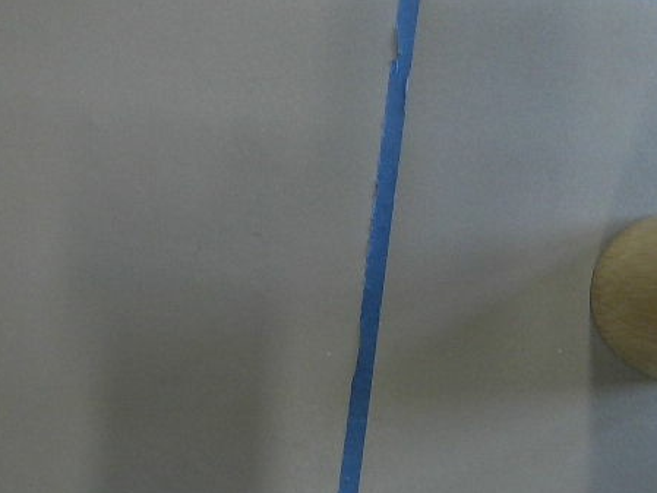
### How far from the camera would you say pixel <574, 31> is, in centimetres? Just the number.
34.4

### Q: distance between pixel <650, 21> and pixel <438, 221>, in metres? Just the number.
0.138

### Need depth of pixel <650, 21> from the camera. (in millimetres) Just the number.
343

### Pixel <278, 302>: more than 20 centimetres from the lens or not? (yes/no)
yes

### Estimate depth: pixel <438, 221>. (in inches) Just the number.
13.6

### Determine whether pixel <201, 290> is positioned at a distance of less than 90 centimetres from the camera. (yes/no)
yes

